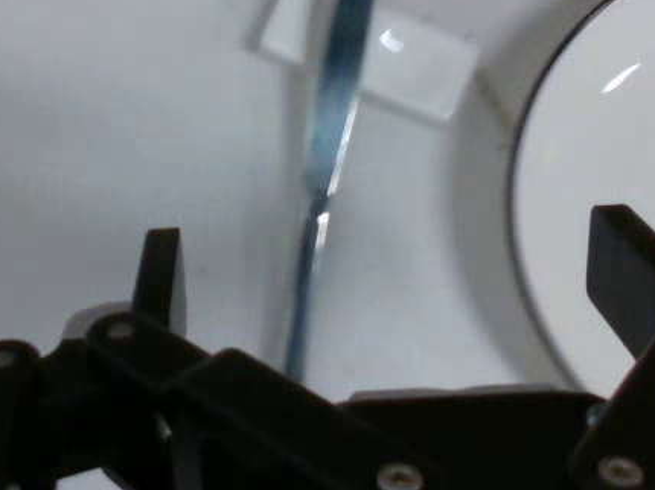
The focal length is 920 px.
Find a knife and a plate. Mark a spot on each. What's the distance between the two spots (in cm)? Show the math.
Knife: at (340, 76), depth: about 32.6 cm
Plate: at (629, 154), depth: about 32.0 cm
Gap in the image plane: about 10.2 cm
Depth gap = 32.6 - 32.0 = 0.6 cm
Straight-line distance = sqrt(gap in the image plane^2 + depth gap^2) = sqrt(10.2^2 + 0.6^2) = 10.2 cm
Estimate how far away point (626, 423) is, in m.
0.100
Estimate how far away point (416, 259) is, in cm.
32.8
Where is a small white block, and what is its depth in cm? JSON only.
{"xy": [425, 70], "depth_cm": 32.2}
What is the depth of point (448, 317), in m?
0.325
